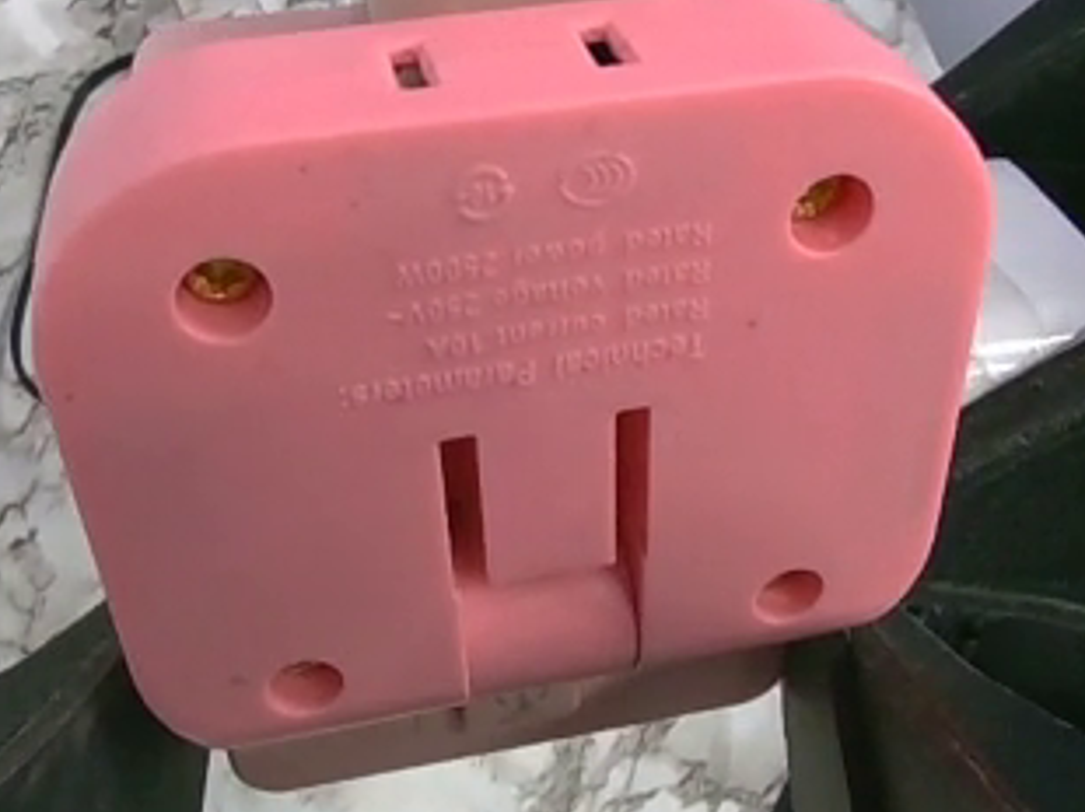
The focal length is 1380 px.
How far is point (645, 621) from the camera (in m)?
0.112
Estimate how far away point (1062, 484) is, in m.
0.149
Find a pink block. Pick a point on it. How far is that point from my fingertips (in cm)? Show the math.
Where the fingertips would meet: at (512, 593), depth ≈ 14.9 cm
Pink block: at (558, 400), depth ≈ 9.6 cm
Forward = object depth − fingertip depth = 9.6 − 14.9 = -5.3 cm
Right of the fingertips ≈ 0.6 cm
Down from the fingertips ≈ -2.0 cm
Total distance = √(forward² + right² + down²) = √((-5.3)² + 0.6² + (-2.0)²) = 5.7 cm
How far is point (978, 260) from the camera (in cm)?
9.5
